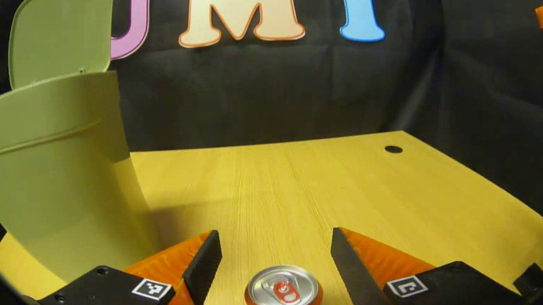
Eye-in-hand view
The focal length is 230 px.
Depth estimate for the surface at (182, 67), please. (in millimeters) 555 mm.
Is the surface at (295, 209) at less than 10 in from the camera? Nope.
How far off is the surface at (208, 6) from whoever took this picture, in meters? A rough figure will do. 0.48 m.
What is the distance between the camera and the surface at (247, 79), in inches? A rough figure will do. 23 in.
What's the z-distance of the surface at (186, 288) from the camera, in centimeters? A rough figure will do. 8 cm.
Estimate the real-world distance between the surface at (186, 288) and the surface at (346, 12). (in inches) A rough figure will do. 29 in.
